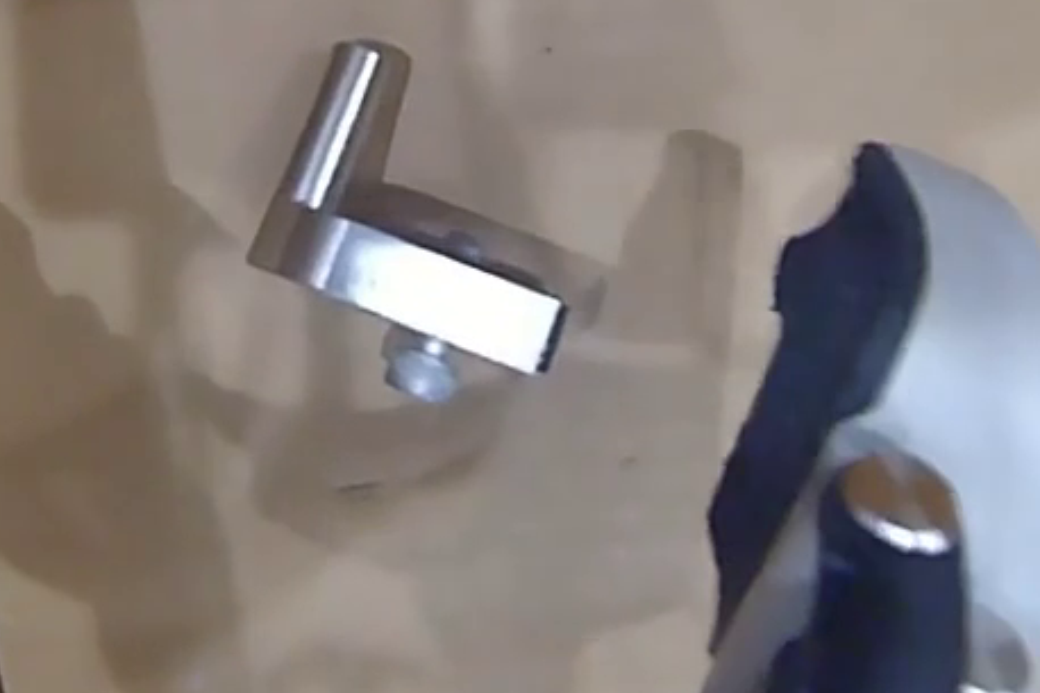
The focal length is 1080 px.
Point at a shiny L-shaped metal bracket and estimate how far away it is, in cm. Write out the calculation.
Pixel: (409, 264)
Endpoints: (299, 134), (557, 347)
Span in the image = √((557 - 299)² + (347 - 134)²) = 335 px
Real span ≈ 4.5 cm
Distance = focal length · real span / span in the image = 1080 · 4.5 / 335 = 14.5 cm
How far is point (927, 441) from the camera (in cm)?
7.6
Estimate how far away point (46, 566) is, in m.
0.179
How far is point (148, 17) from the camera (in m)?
0.159
